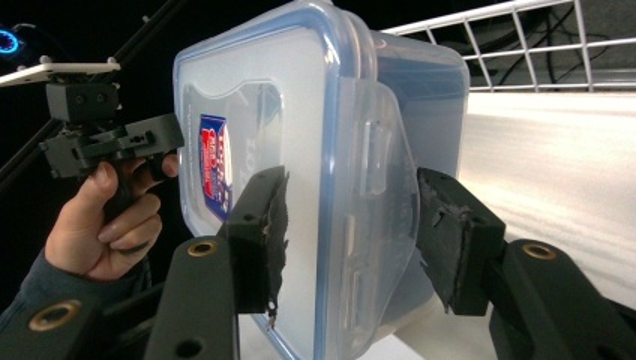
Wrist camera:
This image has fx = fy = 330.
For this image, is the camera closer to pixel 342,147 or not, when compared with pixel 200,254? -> No
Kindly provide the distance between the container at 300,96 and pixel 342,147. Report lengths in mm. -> 23
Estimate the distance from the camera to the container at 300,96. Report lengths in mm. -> 98
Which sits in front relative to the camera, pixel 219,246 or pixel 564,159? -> pixel 219,246
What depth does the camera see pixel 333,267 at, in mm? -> 94
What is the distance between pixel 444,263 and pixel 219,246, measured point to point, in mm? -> 55
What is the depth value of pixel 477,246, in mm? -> 73
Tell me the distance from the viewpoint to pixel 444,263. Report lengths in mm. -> 82
